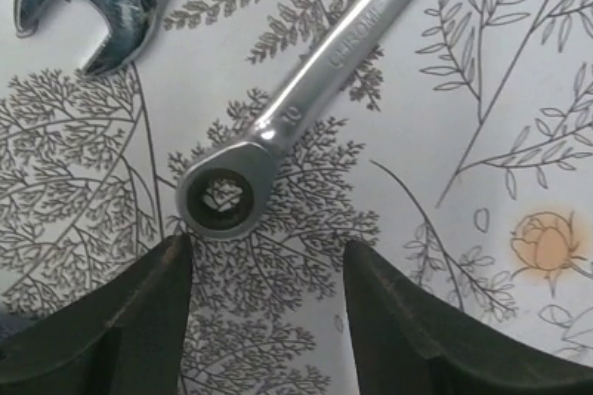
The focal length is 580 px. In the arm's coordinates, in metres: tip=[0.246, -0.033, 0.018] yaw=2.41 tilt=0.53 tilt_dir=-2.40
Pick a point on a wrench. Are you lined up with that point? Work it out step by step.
Wrench: pixel (246, 161)
Going straight down, the gripper lands at: (266, 242)
Error right in the picture ≈ -0.004 m
Error up in the picture ≈ 0.023 m
Picture right, in the arm's axes = (cos(yaw), sin(yaw)) = (cos(2.41), sin(2.41)) = (-0.744, 0.668)
Picture up, in the arm's axes = (-sin(yaw), cos(yaw)) = (-0.668, -0.744)
Move = error right × picture right + error up × picture up = -0.004 × (-0.744, 0.668) + 0.023 × (-0.668, -0.744) = (-0.012, -0.020) m
Target = tip + move = (0.246, -0.033) + (-0.012, -0.020) = (0.234, -0.053) m
Distance to move = √((-0.012)² + (-0.020)²) = 0.023 m
Lined up (within 0.02 m)? 0.023 ≥ 0.02, so no
